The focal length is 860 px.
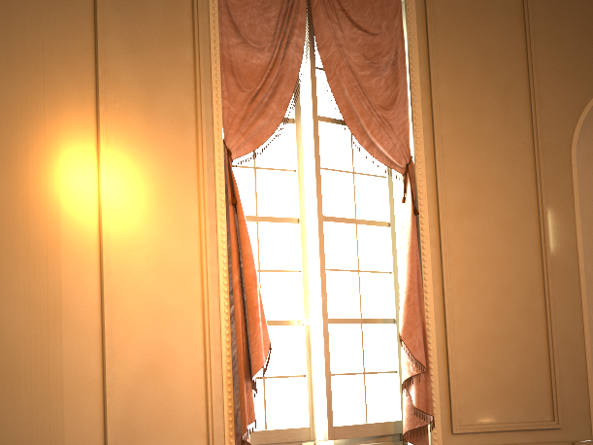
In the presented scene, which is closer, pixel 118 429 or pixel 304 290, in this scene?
pixel 118 429

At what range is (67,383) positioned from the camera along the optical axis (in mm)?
3826

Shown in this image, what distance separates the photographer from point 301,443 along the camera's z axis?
5013 mm

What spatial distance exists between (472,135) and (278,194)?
51.9 inches

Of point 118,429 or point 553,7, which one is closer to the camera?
point 118,429

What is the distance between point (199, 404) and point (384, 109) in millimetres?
2194

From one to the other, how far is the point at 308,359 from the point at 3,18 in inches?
100

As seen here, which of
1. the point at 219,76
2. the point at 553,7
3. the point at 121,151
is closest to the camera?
the point at 121,151

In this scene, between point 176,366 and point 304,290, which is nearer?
point 176,366

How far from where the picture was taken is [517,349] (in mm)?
5362

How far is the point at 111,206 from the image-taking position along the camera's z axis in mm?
4218

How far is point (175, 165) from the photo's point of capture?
458 centimetres

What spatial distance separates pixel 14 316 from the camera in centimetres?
362

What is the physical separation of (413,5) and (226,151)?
1684 mm

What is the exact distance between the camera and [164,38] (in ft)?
15.3

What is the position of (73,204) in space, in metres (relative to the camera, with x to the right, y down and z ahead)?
(-1.05, -0.08, 4.02)

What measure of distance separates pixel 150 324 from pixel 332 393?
51.9 inches

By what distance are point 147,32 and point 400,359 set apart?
2502 millimetres

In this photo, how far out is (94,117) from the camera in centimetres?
422

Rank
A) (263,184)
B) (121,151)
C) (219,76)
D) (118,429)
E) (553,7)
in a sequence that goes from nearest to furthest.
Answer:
(118,429) < (121,151) < (219,76) < (263,184) < (553,7)

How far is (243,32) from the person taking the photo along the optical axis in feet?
16.4

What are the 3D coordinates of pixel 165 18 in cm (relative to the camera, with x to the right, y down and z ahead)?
(-71, -109, 470)

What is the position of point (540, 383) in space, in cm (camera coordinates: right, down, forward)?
(151, 100, 534)
